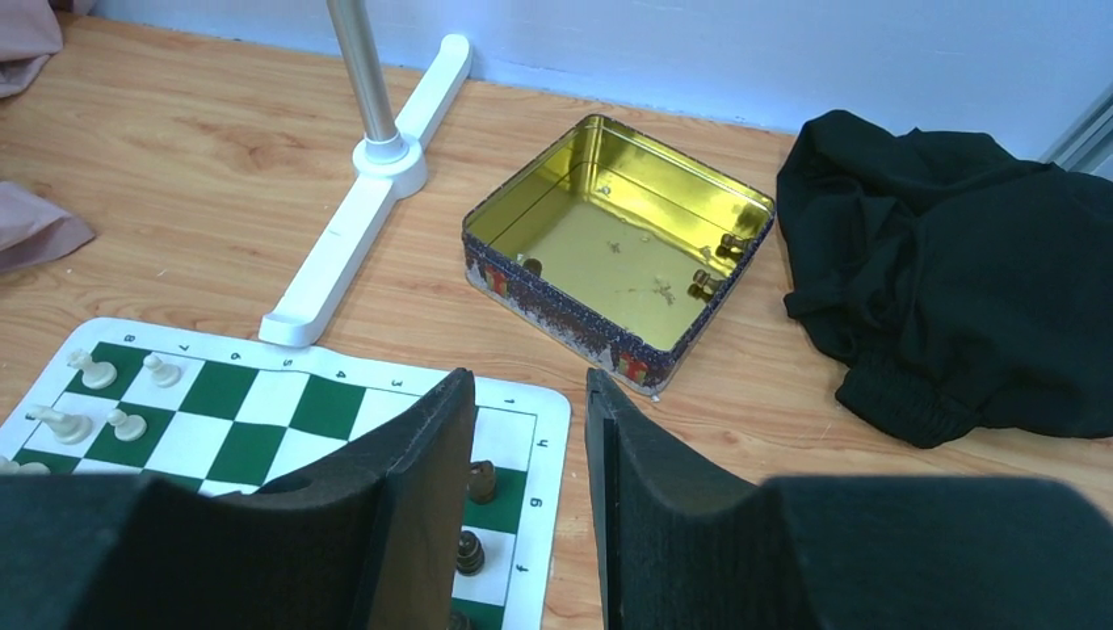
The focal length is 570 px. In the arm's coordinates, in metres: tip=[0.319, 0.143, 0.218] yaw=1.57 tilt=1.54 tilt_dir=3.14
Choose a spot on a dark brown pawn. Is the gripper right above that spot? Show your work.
Dark brown pawn: pixel (484, 488)
Spot straight below the gripper: (519, 575)
Gap right in the image ≈ -0.021 m
Gap up in the image ≈ 0.039 m
Image right, in the arm's axes = (cos(yaw), sin(yaw)) = (cos(1.57), sin(1.57)) = (0.001, 1.000)
Image up, in the arm's axes = (-sin(yaw), cos(yaw)) = (-1.000, 0.001)
Move = gap right × image right + gap up × image up = -0.021 × (0.001, 1.000) + 0.039 × (-1.000, 0.001) = (-0.039, -0.021) m
Goal = tip + move = (0.319, 0.143) + (-0.039, -0.021) = (0.280, 0.122) m
Length of the move = √((-0.039)² + (-0.021)²) = 0.044 m
Lined up (within 0.02 m)? 0.044 ≥ 0.02, so no
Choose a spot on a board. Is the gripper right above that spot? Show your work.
Board: pixel (264, 406)
Spot straight below the gripper: (519, 575)
Gap right in the image ≈ -0.163 m
Gap up in the image ≈ 0.095 m
Image right, in the arm's axes = (cos(yaw), sin(yaw)) = (cos(1.57), sin(1.57)) = (0.001, 1.000)
Image up, in the arm's axes = (-sin(yaw), cos(yaw)) = (-1.000, 0.001)
Move = gap right × image right + gap up × image up = -0.163 × (0.001, 1.000) + 0.095 × (-1.000, 0.001) = (-0.095, -0.163) m
Goal = tip + move = (0.319, 0.143) + (-0.095, -0.163) = (0.224, -0.020) m
Length of the move = √((-0.095)² + (-0.163)²) = 0.189 m
Lined up (within 0.02 m)? 0.189 ≥ 0.02, so no
